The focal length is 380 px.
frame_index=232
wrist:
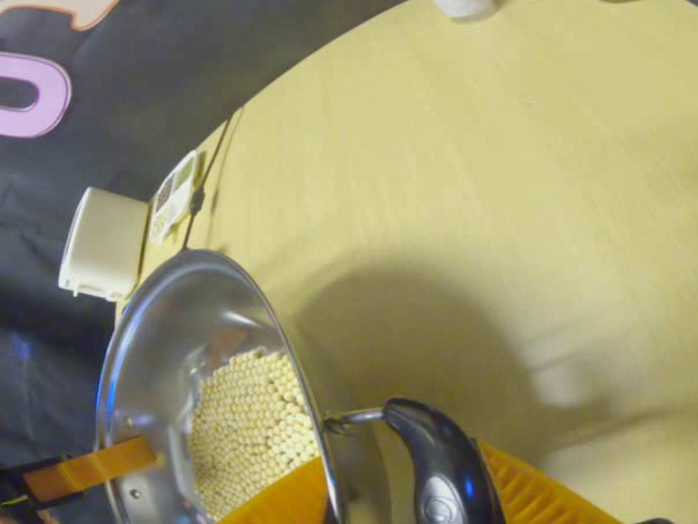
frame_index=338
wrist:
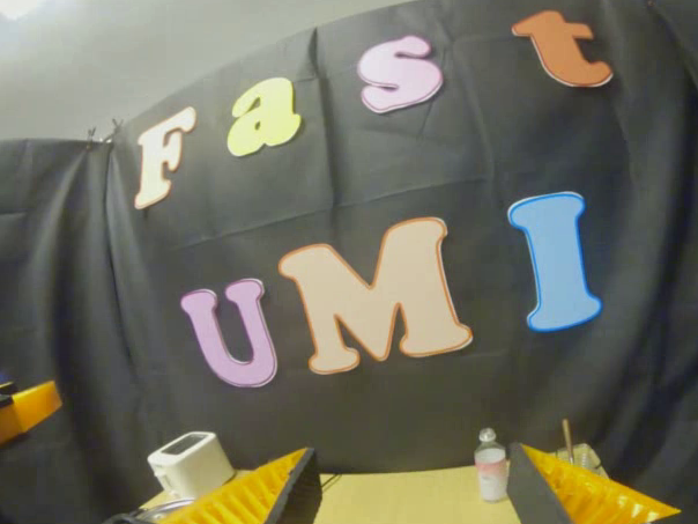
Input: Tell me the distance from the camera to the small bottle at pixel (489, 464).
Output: about 56.3cm
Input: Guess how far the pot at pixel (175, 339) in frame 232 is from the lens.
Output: about 26.7cm
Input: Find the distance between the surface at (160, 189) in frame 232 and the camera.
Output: about 68.2cm
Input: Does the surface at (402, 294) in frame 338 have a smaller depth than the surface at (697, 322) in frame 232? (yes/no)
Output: no
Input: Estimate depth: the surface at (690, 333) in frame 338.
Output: about 56.0cm
